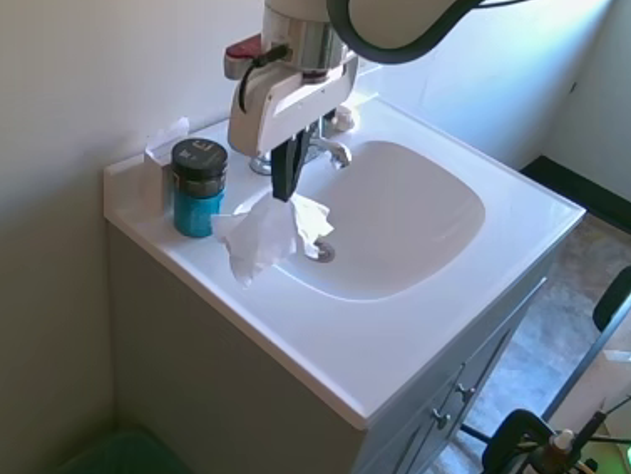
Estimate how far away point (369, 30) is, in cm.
51.7
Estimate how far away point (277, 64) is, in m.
0.638
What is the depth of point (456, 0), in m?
0.498
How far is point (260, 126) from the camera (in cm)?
63.4
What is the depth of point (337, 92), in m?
0.745
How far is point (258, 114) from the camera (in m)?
0.626
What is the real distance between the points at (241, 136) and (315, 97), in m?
0.110
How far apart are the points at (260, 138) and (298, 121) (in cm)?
7.2
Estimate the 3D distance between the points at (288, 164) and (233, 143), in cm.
10.1
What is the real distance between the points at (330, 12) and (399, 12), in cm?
6.5
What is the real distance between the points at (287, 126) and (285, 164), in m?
0.069
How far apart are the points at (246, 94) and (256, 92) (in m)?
0.010
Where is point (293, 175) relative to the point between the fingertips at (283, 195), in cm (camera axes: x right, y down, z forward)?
1.1, -2.0, -2.6
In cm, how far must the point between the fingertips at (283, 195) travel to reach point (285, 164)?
5.4
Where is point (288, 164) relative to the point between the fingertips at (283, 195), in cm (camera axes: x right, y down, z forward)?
0.5, -2.9, -4.8
